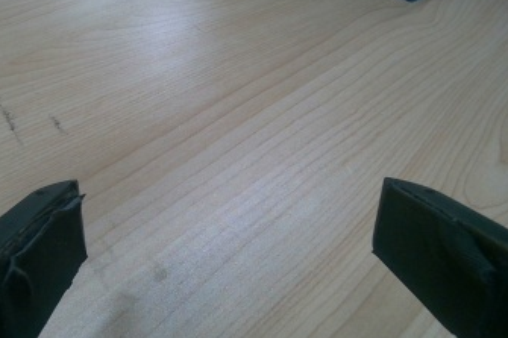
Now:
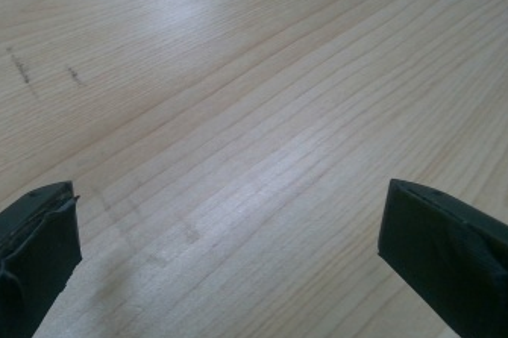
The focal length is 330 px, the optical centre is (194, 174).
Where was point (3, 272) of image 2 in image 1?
on the gripper
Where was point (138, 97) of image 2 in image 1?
[115, 145]
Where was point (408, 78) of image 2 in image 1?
[357, 128]
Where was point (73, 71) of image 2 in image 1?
[56, 120]
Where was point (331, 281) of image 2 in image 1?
[285, 315]
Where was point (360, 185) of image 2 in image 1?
[312, 226]
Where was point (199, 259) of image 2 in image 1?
[166, 297]
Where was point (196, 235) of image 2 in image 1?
[164, 274]
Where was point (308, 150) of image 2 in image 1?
[267, 194]
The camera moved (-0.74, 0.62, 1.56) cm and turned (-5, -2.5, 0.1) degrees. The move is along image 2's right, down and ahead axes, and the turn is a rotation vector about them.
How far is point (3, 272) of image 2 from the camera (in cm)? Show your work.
In image 1: it moves with the camera, so can't triangulate
Estimated depth: about 6.1 cm
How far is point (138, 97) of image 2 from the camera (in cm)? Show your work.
In image 1: (115, 145)
Lens distortion: small
Without the rotation = (115, 145) rotated by (5, 2.5, -0.1) degrees = (129, 116)
Disparity in y = 116 - 97 = 19 px
Pixels from centre = 116 - 174 = -58 px
Depth = (focal length * move down - pixels from centre * move ahead) / disparity = (330 * 0.62 - (-58) * 1.56) / 19 = (204.6 - (-90.48)) / 19 = 295.08 / 19 = 15.5 cm
